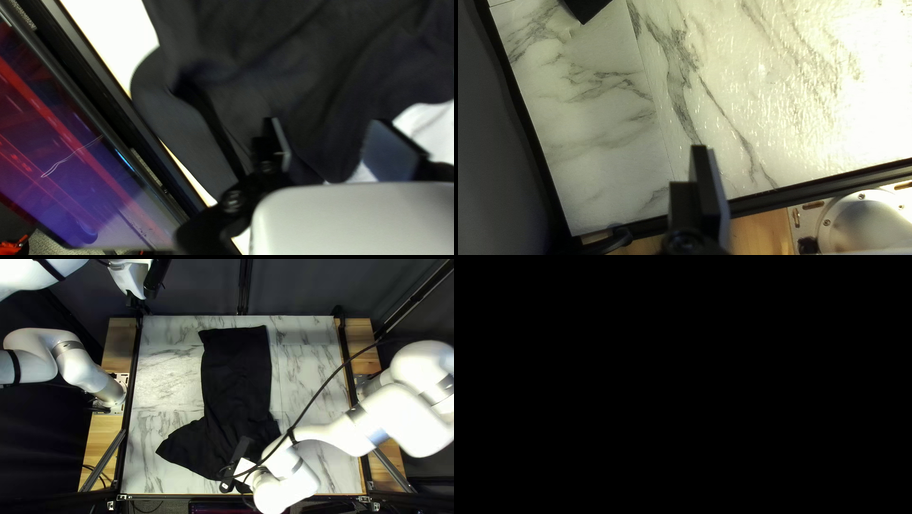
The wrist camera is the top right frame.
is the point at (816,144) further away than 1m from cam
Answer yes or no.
no
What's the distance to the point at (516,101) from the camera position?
around 52.4cm
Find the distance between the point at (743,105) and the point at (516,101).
around 27.9cm
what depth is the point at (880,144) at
around 55.9cm
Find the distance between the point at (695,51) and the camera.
around 52.1cm
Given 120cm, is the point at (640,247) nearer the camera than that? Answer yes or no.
yes
